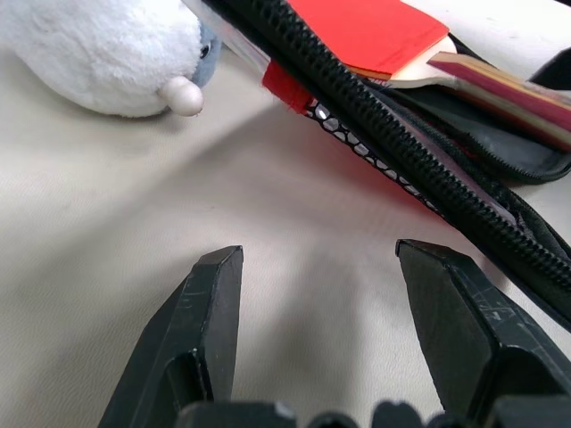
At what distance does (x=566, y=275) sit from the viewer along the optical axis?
0.078 metres

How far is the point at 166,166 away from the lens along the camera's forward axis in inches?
5.23

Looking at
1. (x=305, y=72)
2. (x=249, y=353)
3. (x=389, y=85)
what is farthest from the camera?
(x=389, y=85)

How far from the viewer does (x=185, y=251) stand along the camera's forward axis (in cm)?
11.3

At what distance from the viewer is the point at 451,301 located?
2.92 inches

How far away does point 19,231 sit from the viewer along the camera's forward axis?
106 mm

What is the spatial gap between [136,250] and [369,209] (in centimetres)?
8.6

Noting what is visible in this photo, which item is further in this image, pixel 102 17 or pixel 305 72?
pixel 102 17

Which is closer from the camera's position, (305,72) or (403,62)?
(305,72)

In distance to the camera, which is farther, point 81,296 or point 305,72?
point 81,296

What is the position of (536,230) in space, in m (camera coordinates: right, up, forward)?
(0.093, -0.005, 0.128)

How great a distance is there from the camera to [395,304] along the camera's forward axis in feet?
0.381

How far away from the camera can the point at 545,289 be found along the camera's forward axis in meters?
0.080

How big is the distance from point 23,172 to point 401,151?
0.123 metres

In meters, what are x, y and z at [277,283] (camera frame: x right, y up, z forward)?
(-0.002, -0.022, 0.113)

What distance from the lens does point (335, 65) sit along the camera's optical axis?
0.236 feet

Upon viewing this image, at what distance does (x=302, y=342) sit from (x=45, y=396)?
0.066 metres

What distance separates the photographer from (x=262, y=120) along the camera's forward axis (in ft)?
0.514

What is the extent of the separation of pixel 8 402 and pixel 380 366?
95 millimetres

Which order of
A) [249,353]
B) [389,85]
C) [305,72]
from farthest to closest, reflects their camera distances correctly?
1. [389,85]
2. [249,353]
3. [305,72]

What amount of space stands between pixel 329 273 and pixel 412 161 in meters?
0.053

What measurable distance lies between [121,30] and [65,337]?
0.297 feet

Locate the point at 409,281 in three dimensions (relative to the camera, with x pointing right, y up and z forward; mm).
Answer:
(39, -21, 109)
